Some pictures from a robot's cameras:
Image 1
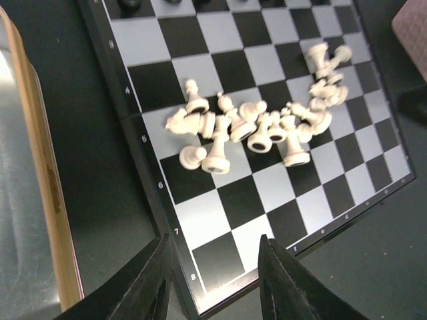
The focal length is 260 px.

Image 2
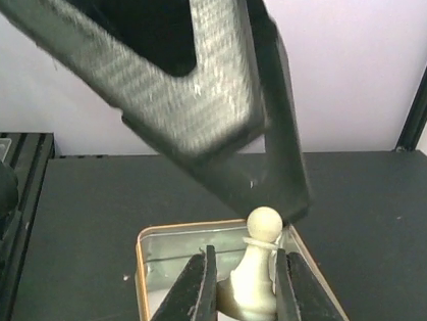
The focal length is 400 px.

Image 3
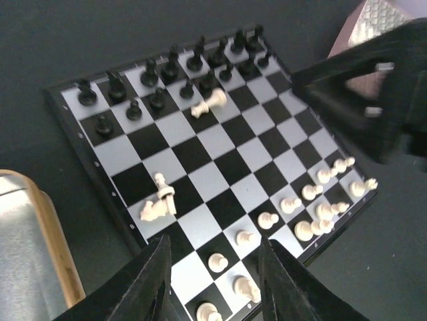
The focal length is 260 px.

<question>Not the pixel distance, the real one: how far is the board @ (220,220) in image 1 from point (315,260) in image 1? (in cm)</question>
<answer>Around 11.0 centimeters.</answer>
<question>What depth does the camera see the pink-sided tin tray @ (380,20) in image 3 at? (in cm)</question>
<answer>Around 45.8 centimeters.</answer>
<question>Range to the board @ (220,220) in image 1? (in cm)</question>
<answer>Around 18.2 centimeters.</answer>
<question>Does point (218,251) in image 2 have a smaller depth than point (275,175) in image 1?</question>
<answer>No.</answer>
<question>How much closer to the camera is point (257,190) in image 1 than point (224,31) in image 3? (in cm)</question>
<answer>16.6 centimeters.</answer>
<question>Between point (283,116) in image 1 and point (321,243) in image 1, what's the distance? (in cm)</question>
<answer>Around 11.0 centimeters.</answer>
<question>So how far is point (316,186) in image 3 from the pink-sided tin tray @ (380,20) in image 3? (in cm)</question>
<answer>Around 38.0 centimeters.</answer>
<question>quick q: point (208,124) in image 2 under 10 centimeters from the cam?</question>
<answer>Yes.</answer>
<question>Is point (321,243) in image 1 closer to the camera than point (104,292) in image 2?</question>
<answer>Yes.</answer>
